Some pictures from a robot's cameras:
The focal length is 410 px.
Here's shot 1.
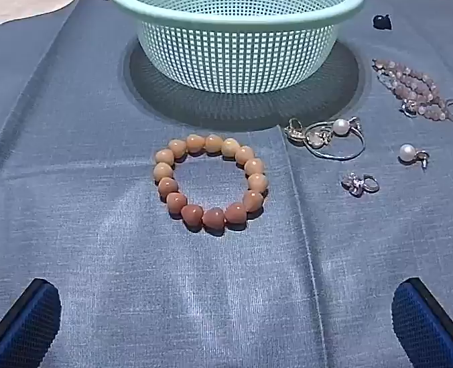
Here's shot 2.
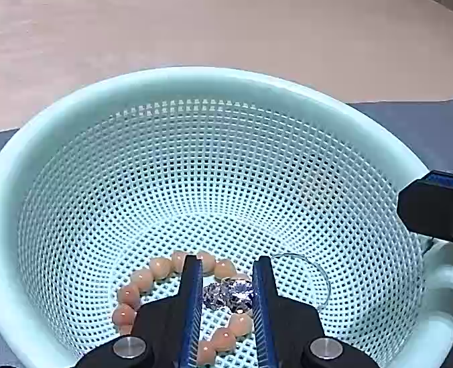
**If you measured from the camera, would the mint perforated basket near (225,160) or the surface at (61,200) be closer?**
The surface at (61,200)

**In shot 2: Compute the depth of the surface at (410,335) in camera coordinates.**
Approx. 0.132m

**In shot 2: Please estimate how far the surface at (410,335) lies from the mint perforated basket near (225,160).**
Approx. 0.158m

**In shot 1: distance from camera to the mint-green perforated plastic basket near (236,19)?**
Approx. 0.233m

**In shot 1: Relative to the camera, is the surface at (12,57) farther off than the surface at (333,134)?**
Yes

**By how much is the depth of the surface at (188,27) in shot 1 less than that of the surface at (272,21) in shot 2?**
0.289m

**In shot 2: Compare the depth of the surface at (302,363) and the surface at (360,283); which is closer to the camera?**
The surface at (302,363)

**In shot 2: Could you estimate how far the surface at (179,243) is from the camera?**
Approx. 0.234m

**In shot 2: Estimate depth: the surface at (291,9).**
Approx. 0.579m

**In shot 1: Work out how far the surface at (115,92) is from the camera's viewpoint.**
Approx. 0.322m

